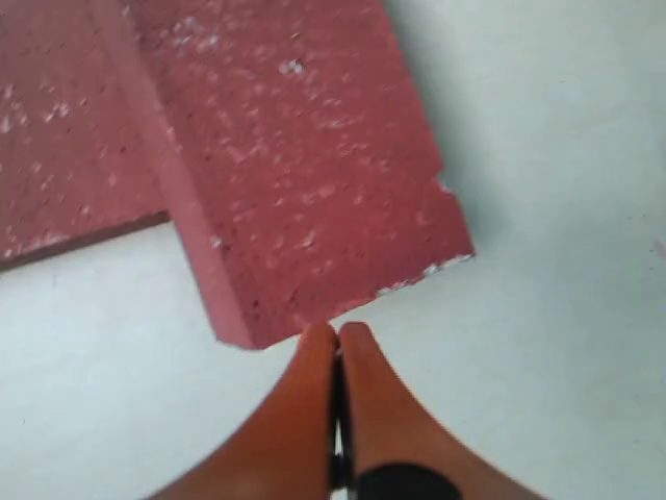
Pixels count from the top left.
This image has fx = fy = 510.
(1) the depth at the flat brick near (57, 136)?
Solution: 0.23 meters
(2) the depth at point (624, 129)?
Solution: 0.30 meters
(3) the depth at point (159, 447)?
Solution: 0.27 meters
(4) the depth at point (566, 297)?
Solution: 0.29 meters
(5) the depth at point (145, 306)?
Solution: 0.27 meters
